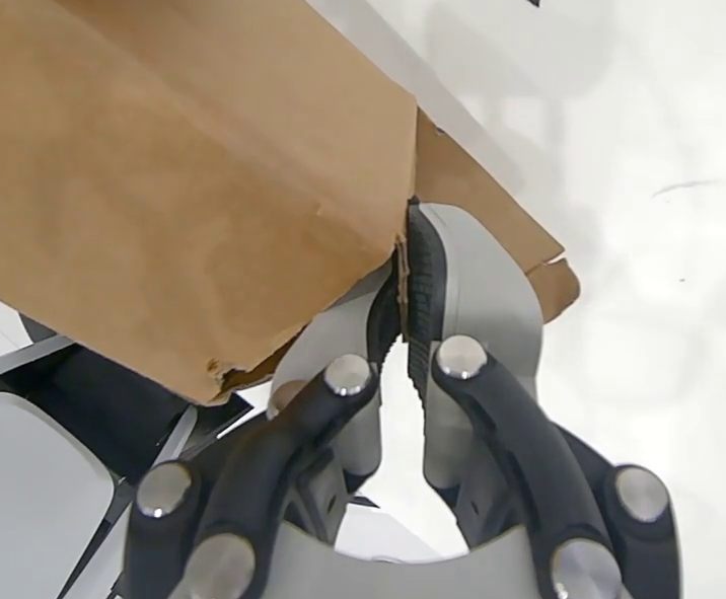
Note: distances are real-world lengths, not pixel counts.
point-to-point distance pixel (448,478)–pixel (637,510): 33 mm
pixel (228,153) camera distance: 80 mm
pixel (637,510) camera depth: 64 mm
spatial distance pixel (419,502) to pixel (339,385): 320 mm
